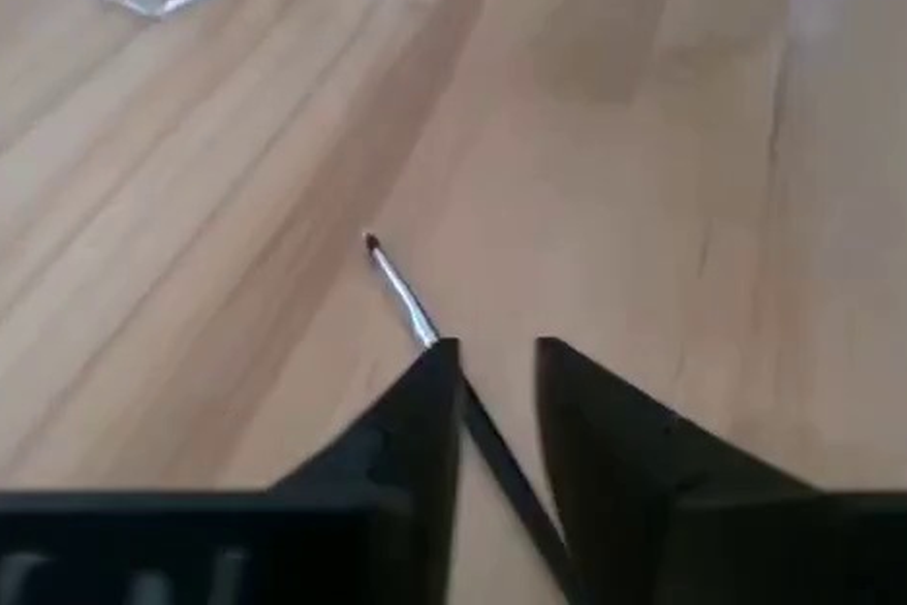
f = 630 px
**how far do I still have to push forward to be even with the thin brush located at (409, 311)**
Approximately 2.5 in.

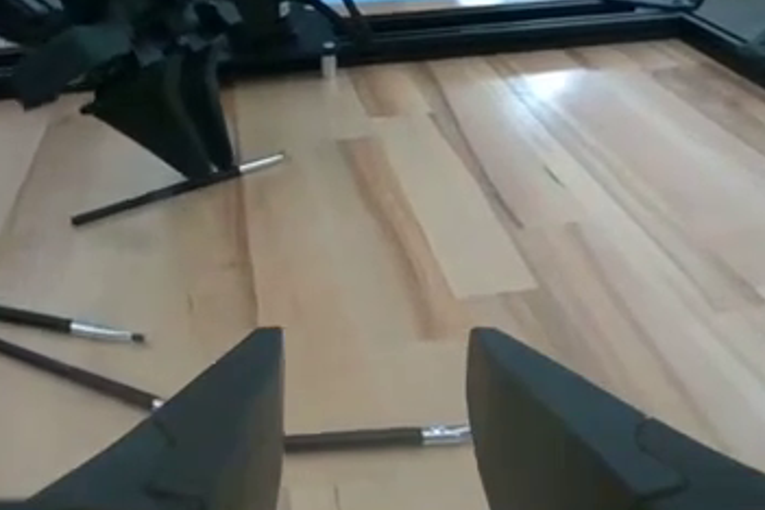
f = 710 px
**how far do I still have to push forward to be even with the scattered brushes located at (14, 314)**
Approximately 7.9 in.

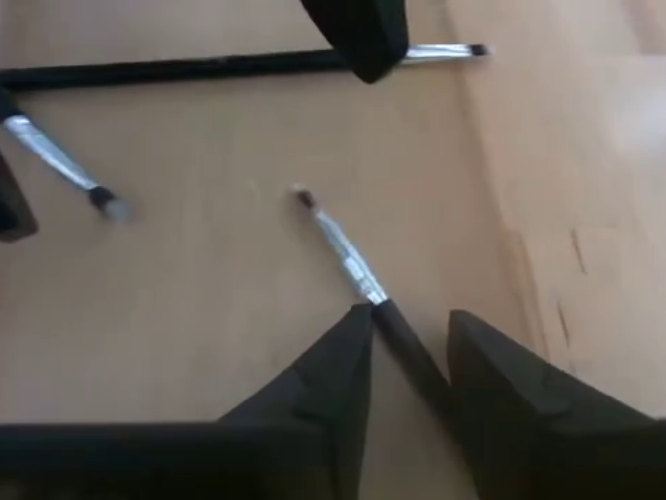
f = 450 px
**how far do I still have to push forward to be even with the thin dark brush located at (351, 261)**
Approximately 0.6 in.

